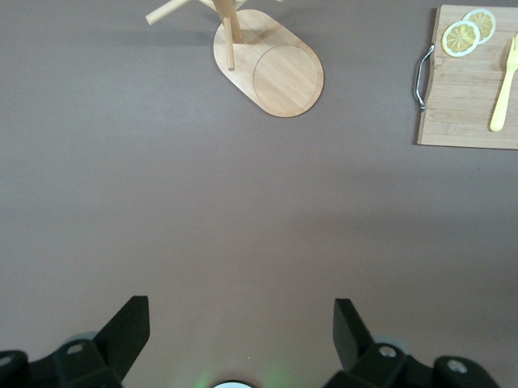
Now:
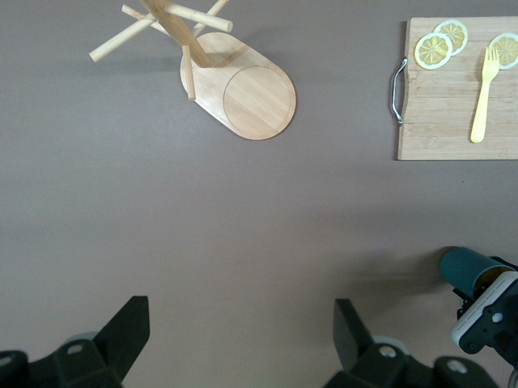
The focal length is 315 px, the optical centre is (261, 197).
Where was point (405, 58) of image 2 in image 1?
[433, 45]
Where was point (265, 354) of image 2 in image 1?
[277, 325]
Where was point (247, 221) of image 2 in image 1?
[268, 195]
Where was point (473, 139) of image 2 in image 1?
[492, 128]
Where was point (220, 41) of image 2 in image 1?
[254, 18]
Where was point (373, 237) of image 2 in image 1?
[388, 218]
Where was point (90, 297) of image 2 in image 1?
[112, 261]
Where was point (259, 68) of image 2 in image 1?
[290, 47]
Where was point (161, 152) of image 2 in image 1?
[189, 124]
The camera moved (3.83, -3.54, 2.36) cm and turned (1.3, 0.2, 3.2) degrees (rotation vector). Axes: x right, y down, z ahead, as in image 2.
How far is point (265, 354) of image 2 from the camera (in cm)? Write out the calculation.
Same point in image 1: (277, 325)
Lens distortion: small
Corrected for the turn = (277, 325) rotated by (-1.3, -0.2, -3.2) degrees = (283, 332)
Disparity in y = 332 − 354 = -22 px
Pixels from centre = 332 − 197 = 135 px
Depth = (focal length × move down − pixels from centre × move ahead) ÷ disparity = (315 × (-3.54) − 135 × 2.36) ÷ (-22) = (-1115.1 − 318.6) ÷ (-22) = -1433.7 ÷ (-22) = 65.2 cm
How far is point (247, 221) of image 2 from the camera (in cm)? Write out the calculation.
Same point in image 1: (268, 195)
Lens distortion: small
Corrected for the turn = (268, 195) rotated by (-1.3, -0.2, -3.2) degrees = (267, 202)
Disparity in x = 267 − 247 = 20 px
Pixels from centre = 267 − 261 = 6 px
Depth = (focal length × move right − pixels from centre × move ahead) ÷ disparity = (315 × 3.83 − 6 × 2.36) ÷ 20 = (1206.45 − 14.16) ÷ 20 = 1192.29 ÷ 20 = 59.6 cm
